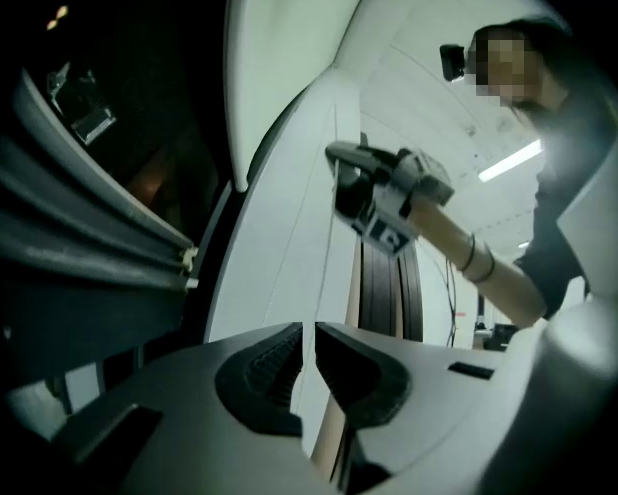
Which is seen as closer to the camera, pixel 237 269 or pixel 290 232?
pixel 237 269

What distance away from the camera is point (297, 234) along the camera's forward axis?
0.988 feet

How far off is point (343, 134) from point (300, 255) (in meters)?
0.451

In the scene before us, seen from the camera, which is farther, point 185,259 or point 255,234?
point 255,234

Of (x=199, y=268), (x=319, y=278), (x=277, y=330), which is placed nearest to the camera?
(x=277, y=330)

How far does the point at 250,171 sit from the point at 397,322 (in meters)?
0.710

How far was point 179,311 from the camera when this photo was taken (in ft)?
0.575

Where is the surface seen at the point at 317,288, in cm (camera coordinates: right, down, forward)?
(1.7, 8.0, 28.7)

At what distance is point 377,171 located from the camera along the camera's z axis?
178mm

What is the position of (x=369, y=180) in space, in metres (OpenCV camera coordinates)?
(0.088, -0.098, 0.201)

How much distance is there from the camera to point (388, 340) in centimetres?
6.6

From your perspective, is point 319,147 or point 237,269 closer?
point 237,269

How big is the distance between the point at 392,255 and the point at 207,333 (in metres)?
0.305

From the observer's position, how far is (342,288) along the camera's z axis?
30.3cm

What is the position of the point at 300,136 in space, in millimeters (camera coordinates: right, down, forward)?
(-24, -321, 377)

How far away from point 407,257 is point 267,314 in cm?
64.8

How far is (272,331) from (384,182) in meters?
0.200

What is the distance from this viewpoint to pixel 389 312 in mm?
524

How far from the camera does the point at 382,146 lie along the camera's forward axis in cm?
161.4

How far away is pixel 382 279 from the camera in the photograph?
54.9 centimetres

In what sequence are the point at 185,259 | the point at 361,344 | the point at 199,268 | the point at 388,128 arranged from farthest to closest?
the point at 388,128 > the point at 199,268 > the point at 185,259 > the point at 361,344

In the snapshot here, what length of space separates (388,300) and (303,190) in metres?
0.511

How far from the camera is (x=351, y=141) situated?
44.2cm
